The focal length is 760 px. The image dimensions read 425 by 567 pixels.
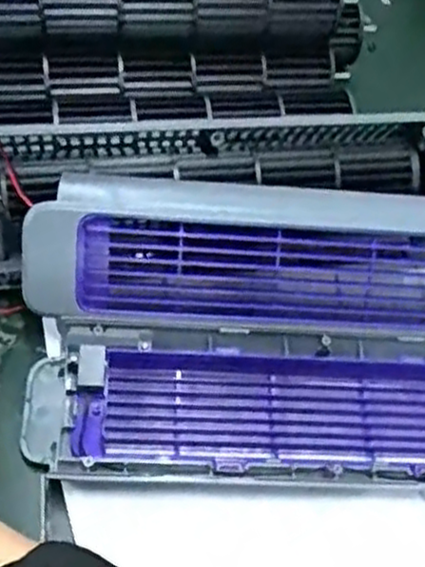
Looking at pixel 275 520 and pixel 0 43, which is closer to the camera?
pixel 275 520

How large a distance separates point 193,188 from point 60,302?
3.52 inches

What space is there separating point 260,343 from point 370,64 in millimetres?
314

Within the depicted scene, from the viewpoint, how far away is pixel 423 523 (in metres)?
0.360

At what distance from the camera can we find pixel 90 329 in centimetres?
37.9

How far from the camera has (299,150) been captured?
0.419 meters

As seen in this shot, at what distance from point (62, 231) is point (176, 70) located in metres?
0.141

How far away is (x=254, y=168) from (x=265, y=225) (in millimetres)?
41

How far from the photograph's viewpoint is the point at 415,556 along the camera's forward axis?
0.356 m

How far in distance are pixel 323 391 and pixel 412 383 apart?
4.8cm

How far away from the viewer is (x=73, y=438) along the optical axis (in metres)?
0.368

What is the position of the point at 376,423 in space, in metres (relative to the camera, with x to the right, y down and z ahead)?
(0.085, 0.073, 0.391)

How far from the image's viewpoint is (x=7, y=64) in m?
0.441

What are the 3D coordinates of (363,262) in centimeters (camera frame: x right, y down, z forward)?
(7.7, -1.0, 39.0)

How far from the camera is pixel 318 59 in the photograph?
0.483 metres

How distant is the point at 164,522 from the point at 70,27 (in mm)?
281

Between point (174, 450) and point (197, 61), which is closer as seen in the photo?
point (174, 450)

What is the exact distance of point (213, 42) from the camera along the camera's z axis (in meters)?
0.461

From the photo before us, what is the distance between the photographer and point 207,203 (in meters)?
0.392

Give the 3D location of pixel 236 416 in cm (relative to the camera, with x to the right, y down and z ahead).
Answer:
(1.2, 6.8, 38.5)

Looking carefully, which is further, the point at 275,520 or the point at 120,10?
the point at 120,10
